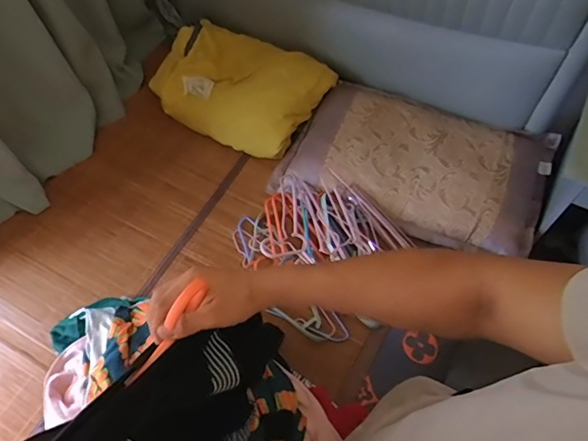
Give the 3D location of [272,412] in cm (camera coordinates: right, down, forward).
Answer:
(-4.3, 37.6, 91.3)

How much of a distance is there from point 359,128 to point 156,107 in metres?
0.646

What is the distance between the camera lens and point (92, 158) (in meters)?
1.404

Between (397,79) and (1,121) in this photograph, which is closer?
(1,121)

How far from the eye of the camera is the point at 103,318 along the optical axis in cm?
98.3

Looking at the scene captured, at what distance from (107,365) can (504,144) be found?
118.1 cm

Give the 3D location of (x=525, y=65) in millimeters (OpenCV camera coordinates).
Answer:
(649, -435, 1305)

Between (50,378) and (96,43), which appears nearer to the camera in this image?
(50,378)

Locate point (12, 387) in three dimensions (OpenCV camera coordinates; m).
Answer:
(-0.665, 0.395, 1.100)

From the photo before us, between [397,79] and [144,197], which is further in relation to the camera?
[397,79]

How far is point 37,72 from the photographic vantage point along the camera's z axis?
1.184m

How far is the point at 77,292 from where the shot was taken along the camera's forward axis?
1.217 metres

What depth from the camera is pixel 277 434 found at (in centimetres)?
91.6

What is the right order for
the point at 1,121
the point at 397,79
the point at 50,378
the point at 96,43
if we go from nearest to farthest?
the point at 50,378, the point at 1,121, the point at 96,43, the point at 397,79

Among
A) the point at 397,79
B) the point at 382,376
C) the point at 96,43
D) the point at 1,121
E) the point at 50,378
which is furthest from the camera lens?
the point at 397,79

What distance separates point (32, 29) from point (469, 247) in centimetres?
122.9

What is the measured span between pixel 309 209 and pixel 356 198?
135mm

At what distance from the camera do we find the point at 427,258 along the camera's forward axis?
0.473 metres

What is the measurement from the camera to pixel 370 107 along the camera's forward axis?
140.1 cm

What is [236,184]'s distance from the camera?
1.380 metres

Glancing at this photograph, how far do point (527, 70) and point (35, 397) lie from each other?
5.072 feet

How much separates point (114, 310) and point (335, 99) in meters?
0.871

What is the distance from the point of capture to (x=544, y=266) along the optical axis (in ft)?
1.426
